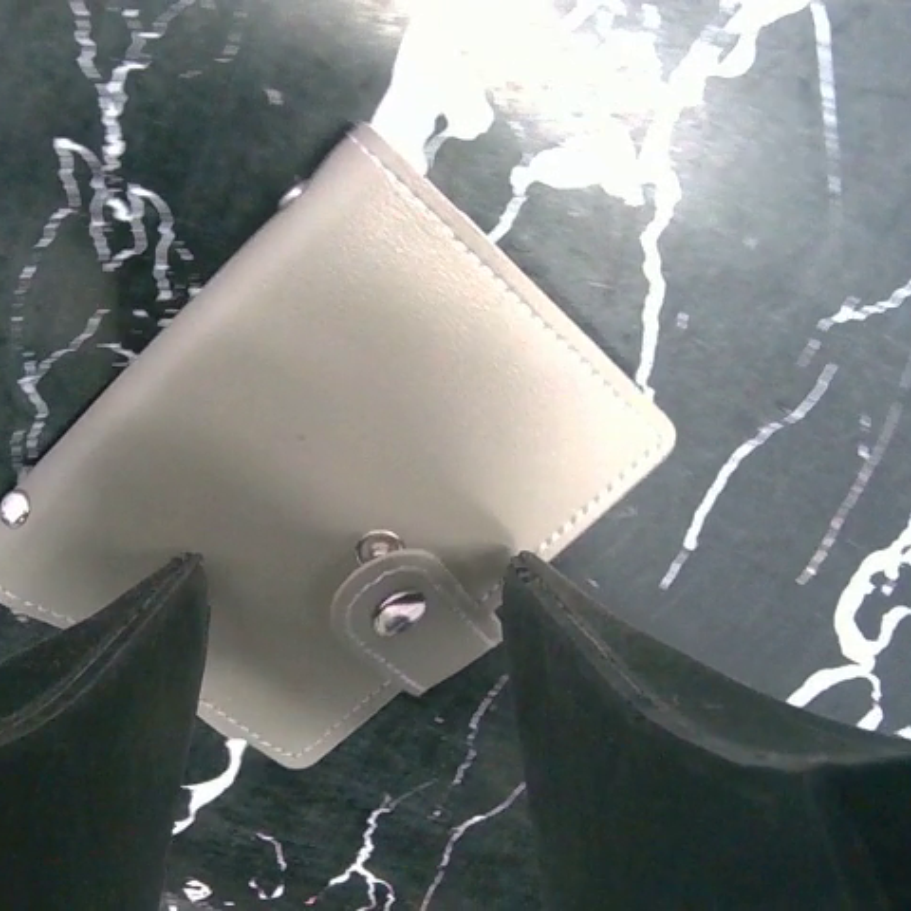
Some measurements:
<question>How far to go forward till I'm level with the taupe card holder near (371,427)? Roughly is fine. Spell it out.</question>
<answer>Eighteen millimetres</answer>
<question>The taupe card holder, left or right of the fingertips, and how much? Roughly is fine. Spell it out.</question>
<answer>Three millimetres to the right</answer>
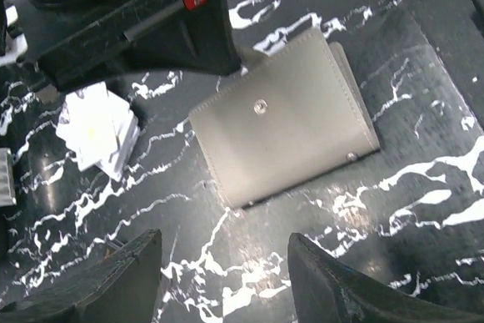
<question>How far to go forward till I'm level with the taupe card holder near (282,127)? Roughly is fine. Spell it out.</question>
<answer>Ninety-five millimetres</answer>
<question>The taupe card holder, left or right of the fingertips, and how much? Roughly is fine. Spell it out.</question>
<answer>Thirty-six millimetres to the right</answer>
